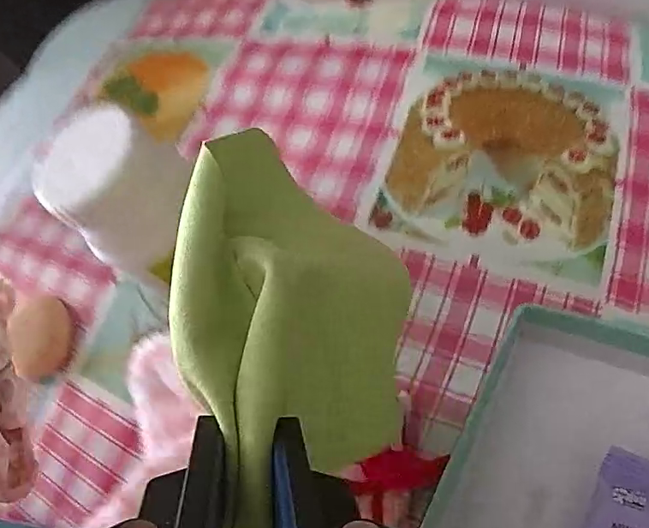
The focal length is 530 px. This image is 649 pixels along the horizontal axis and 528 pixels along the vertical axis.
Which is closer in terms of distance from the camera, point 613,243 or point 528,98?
point 613,243

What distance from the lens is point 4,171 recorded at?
0.362m

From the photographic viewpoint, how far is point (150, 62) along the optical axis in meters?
0.361

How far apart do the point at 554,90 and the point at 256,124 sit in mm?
170

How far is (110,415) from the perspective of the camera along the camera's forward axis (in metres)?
0.246

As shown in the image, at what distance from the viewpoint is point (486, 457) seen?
0.186m

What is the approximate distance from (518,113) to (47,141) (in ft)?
1.087

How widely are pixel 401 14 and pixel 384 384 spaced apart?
0.823 feet

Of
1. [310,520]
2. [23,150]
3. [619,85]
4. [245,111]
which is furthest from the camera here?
[23,150]

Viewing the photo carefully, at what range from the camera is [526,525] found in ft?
0.560

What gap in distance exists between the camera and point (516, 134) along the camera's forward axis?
248 millimetres

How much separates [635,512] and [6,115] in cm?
52.2

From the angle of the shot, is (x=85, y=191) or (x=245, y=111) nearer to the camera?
(x=85, y=191)

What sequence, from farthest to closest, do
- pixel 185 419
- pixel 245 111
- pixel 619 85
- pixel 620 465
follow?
pixel 245 111 > pixel 619 85 > pixel 185 419 > pixel 620 465

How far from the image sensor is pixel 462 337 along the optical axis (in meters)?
0.216

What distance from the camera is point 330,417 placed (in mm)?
133

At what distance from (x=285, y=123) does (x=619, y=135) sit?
0.183 m

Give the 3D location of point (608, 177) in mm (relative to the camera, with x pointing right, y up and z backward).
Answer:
(137, 42, -225)

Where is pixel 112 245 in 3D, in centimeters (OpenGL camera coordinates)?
(-8.5, 0.8, -20.0)

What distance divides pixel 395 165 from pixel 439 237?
1.84 inches

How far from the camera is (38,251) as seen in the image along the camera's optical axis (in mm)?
308

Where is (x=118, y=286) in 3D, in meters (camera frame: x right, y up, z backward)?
(-0.116, -0.012, -0.281)

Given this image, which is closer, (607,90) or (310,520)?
(310,520)
